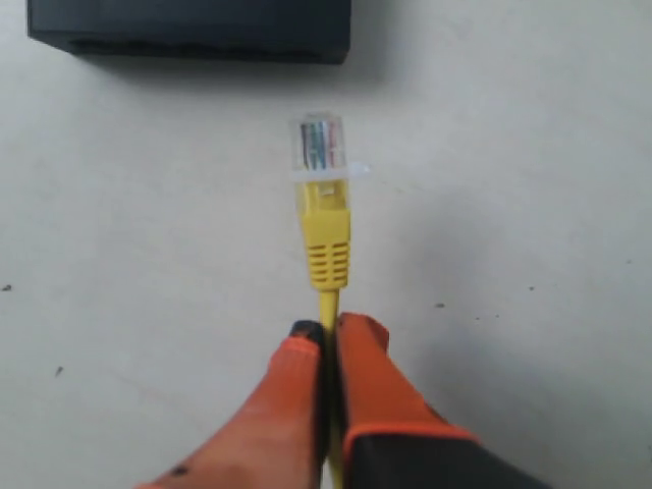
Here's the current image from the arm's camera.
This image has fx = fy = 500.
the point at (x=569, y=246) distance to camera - 0.16 meters
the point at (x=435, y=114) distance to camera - 0.16 meters
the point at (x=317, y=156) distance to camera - 0.11 meters
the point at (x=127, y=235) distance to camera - 0.16 meters
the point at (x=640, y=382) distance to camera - 0.17 meters
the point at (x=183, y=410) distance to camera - 0.17 meters
